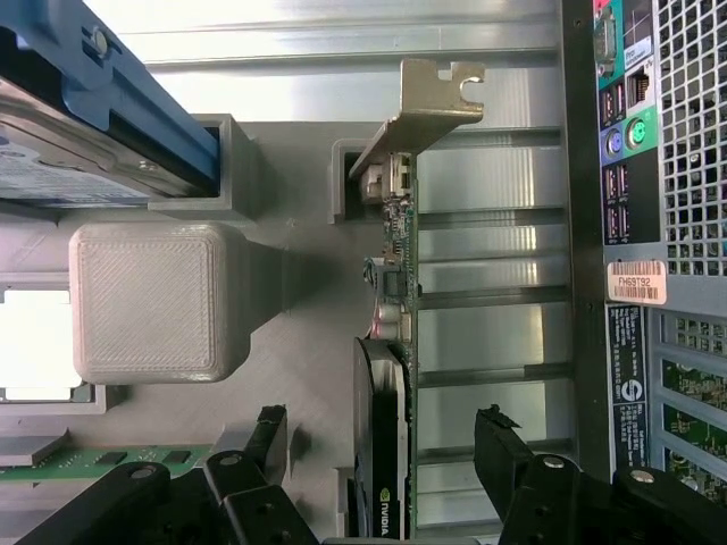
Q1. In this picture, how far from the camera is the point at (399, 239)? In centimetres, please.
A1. approximately 15.0 centimetres

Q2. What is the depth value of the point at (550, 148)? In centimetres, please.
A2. approximately 22.4 centimetres

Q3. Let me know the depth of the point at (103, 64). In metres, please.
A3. approximately 0.093 metres

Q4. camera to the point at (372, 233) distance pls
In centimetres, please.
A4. approximately 21.9 centimetres

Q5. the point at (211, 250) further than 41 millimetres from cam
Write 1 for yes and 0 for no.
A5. 1

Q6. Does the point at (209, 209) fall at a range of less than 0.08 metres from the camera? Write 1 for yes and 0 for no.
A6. 0

